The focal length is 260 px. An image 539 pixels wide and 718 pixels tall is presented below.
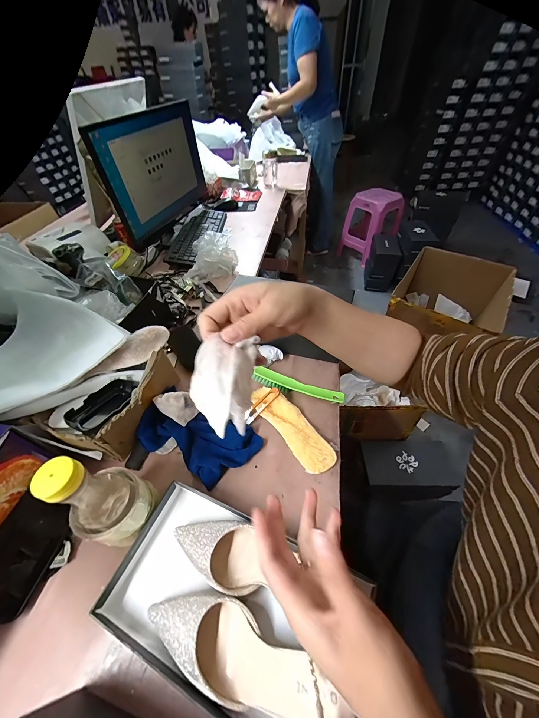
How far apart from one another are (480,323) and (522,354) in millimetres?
1423

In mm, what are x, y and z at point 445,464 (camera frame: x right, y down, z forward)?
(603, 363, 887)

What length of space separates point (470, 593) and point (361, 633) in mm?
160

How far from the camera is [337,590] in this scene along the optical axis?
6.45 inches

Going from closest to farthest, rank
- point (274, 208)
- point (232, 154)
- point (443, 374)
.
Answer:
point (443, 374), point (274, 208), point (232, 154)

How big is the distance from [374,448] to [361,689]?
2.927ft

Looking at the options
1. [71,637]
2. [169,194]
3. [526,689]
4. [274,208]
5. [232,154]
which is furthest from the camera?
[232,154]

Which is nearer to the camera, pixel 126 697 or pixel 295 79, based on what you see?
pixel 126 697

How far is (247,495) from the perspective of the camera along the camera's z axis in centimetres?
41.6

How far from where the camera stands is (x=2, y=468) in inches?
13.28

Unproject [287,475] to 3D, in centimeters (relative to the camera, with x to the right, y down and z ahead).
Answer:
(3.0, 19.6, 43.4)

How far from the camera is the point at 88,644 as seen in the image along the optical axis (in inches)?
12.60

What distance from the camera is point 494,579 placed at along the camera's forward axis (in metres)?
0.216

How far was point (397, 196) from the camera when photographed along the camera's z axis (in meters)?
1.933

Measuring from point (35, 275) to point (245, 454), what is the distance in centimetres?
48.2

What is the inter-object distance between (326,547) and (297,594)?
4.4cm

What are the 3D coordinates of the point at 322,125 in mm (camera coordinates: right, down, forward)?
(316, -1403, 1556)

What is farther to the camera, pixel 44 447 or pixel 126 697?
pixel 44 447

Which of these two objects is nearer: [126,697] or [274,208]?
[126,697]

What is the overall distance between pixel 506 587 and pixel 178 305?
74.4 cm

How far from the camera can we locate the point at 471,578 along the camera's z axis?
0.235 metres

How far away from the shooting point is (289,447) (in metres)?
0.456

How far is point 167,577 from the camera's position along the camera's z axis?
359 mm
